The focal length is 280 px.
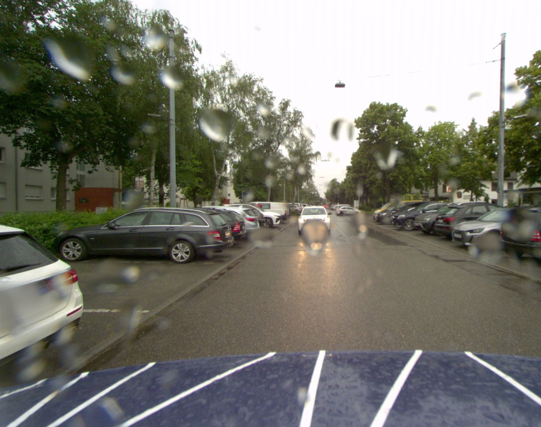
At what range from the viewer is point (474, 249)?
29.8ft

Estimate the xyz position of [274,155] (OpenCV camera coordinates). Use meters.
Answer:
(0.98, -7.34, 36.64)

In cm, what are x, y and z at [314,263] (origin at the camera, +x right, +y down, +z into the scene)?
(134, 144, 808)

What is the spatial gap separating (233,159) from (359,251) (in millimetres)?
26087

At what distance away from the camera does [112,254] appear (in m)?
8.26

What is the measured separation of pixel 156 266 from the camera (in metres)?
8.42

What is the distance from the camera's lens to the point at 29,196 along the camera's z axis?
1114 inches

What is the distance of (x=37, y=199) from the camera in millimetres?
29259

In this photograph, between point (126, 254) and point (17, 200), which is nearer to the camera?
point (126, 254)

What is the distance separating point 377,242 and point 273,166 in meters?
25.2

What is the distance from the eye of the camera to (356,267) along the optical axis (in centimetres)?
721

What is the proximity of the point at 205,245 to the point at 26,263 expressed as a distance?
477 cm

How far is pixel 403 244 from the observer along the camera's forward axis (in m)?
11.2

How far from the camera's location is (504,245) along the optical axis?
7029mm

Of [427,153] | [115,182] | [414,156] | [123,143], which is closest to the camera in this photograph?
[123,143]

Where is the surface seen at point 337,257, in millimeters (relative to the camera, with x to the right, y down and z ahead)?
(2198, 1392, 8750)

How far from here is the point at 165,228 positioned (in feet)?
27.0

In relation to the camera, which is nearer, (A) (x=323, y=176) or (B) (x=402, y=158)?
(B) (x=402, y=158)

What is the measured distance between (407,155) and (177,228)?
28.2 meters

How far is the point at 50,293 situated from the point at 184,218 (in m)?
5.12

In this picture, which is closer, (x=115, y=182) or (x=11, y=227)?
(x=11, y=227)

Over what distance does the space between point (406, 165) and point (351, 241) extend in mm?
21199

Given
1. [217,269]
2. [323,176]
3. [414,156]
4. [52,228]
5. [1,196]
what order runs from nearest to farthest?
[217,269] < [52,228] < [1,196] < [414,156] < [323,176]
